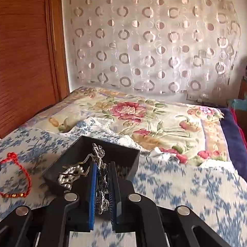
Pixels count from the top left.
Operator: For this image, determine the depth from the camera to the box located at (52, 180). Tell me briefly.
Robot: Estimated at 0.215 meters.
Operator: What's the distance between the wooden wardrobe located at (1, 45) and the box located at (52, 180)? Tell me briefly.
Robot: Looks like 0.975 meters.
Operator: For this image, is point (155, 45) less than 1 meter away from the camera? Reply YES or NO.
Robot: NO
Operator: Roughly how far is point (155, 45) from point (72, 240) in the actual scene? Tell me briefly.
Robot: 2.009 meters or so.
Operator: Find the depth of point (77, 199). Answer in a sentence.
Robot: Point (77, 199) sits about 0.073 meters away.
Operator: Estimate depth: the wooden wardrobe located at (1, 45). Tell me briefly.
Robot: 0.664 meters or so.
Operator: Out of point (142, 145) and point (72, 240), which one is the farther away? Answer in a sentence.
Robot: The more distant is point (142, 145).
